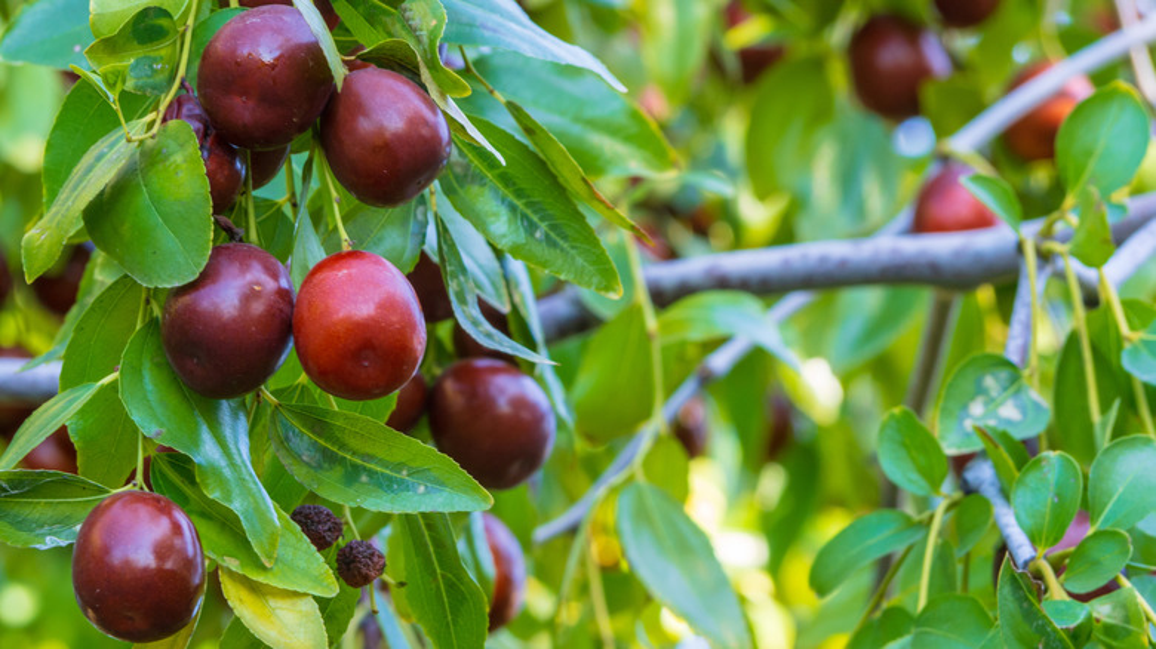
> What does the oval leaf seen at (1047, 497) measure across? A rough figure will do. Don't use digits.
Thirteen millimetres.
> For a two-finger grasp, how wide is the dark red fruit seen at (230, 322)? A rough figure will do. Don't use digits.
Twenty-two millimetres.
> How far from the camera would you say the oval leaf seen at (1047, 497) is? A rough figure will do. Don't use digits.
Three hundred eighty millimetres.
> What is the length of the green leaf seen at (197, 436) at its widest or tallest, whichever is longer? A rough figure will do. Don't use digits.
Forty-two millimetres.
